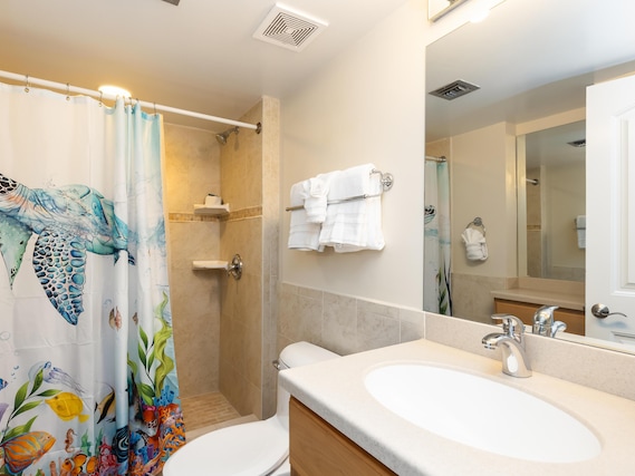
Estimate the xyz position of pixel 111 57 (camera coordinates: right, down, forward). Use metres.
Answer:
(-1.03, -0.90, 1.68)

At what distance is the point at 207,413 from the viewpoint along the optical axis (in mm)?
2476

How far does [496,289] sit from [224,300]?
7.01ft

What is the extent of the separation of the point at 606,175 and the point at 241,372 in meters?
2.30

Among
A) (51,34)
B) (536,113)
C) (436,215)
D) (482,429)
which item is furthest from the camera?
(51,34)

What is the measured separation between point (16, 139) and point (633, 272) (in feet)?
6.93

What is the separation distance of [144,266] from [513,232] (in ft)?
4.99

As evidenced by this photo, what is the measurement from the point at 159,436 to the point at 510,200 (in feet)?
5.98

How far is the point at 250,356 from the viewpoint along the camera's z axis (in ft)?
7.43

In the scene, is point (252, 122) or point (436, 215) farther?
point (252, 122)

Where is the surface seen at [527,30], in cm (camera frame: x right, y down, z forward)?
(60, -60, 99)

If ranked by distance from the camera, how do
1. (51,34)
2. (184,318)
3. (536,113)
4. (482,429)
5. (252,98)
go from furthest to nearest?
(184,318)
(252,98)
(51,34)
(536,113)
(482,429)

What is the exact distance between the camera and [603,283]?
84 cm

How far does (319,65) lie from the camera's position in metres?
1.75

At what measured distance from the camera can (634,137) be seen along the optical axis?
78 centimetres

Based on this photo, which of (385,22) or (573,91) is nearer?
(573,91)

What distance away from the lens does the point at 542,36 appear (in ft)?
3.13

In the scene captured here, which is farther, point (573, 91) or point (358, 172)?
point (358, 172)

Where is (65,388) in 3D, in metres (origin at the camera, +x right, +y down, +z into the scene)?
(-1.09, 0.65, 1.45)

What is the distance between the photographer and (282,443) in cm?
136

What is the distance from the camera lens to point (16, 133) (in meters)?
1.38

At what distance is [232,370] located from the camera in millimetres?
2565

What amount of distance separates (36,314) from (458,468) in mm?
1651
